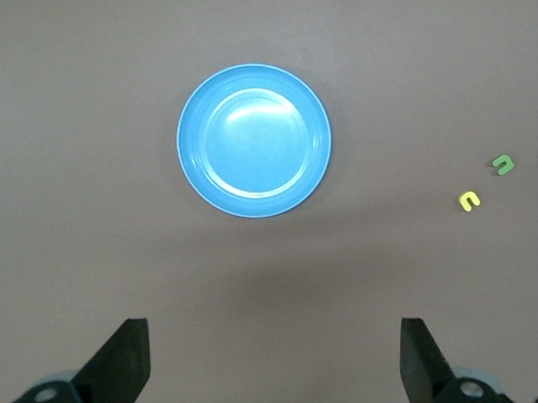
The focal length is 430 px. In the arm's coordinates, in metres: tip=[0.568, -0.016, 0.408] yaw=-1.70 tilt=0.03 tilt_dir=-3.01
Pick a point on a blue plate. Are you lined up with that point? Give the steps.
Blue plate: pixel (254, 134)
Spot straight below the gripper: (293, 178)
Gap right in the image ≈ -0.051 m
Gap up in the image ≈ 0.059 m
Image right, in the arm's axes = (cos(yaw), sin(yaw)) = (cos(-1.70), sin(-1.70)) = (-0.129, -0.992)
Image up, in the arm's axes = (-sin(yaw), cos(yaw)) = (0.992, -0.129)
Move = gap right * image right + gap up * image up = -0.051 * (-0.129, -0.992) + 0.059 * (0.992, -0.129) = (0.065, 0.043) m
Goal = tip + move = (0.568, -0.016) + (0.065, 0.043) = (0.633, 0.027) m
Length of the move = sqrt(0.065^2 + 0.043^2) = 0.078 m
Lined up (within 0.02 m)? 0.078 >= 0.02, so no
